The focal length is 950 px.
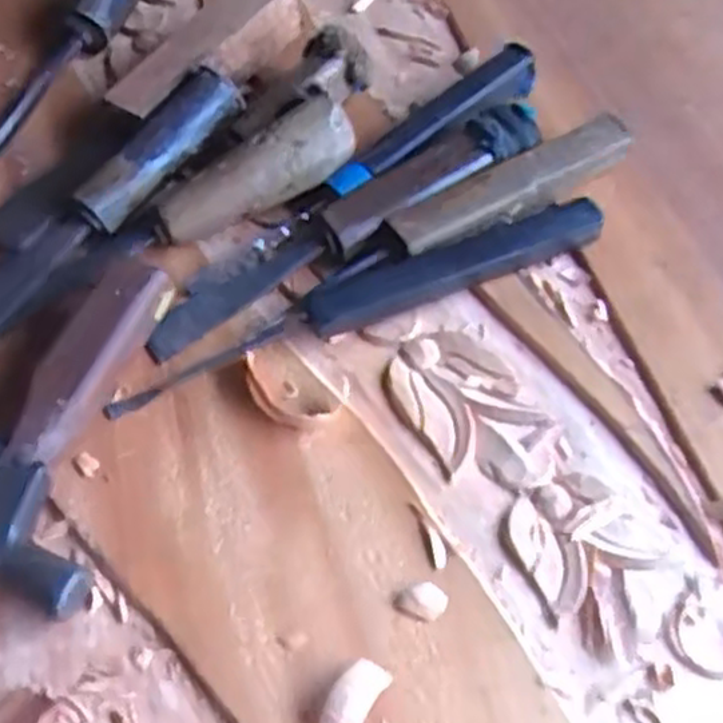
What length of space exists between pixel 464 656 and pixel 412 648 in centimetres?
1.9

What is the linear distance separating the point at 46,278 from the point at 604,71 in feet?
1.062

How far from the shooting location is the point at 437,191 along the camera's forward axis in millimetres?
457

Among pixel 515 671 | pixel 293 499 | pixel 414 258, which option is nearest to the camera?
pixel 515 671

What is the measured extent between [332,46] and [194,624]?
0.298 metres

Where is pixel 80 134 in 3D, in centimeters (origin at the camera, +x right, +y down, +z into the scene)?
(-15.2, -12.3, 50.4)

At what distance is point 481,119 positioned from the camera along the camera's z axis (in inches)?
18.65

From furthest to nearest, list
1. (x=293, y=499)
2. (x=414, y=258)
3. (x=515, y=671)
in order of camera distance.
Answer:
1. (x=414, y=258)
2. (x=293, y=499)
3. (x=515, y=671)

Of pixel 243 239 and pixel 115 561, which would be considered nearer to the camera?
pixel 115 561

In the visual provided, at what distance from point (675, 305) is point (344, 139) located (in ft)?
0.578

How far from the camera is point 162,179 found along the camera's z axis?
47.1cm

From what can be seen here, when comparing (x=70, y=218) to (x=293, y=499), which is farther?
(x=70, y=218)

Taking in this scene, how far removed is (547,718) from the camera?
345mm

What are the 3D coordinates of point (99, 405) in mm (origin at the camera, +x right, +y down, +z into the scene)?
(-113, 19, 408)

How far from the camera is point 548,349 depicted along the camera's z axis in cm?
43.4

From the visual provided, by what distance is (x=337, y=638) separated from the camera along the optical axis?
0.363 metres

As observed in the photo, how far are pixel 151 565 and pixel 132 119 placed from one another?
0.233m

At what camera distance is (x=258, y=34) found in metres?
0.512

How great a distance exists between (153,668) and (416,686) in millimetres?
98

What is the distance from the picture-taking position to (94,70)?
0.550 metres

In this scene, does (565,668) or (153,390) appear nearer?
(565,668)

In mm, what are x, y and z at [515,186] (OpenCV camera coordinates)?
(76, -86, 461)

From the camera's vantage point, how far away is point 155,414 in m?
0.415
